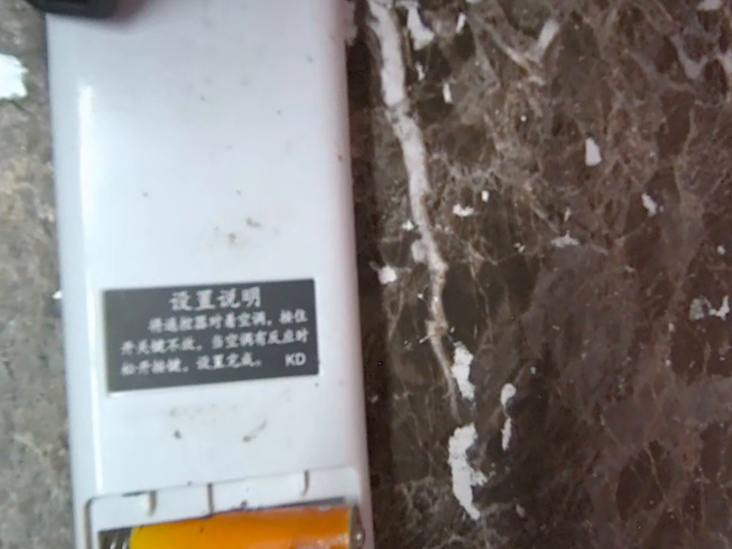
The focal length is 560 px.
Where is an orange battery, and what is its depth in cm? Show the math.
Location: (303, 537)
Edge pixels: (103, 541), (362, 536)
Size in the image = √((362 - 103)² + (541 - 536)²) = 259 px
Real size ≈ 4.8 cm
Depth = focal length · real size / size in the image = 560 · 4.8 / 259 = 10.4 cm
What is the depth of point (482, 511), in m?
0.14
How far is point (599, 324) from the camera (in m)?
0.14
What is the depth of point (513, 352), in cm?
13.6
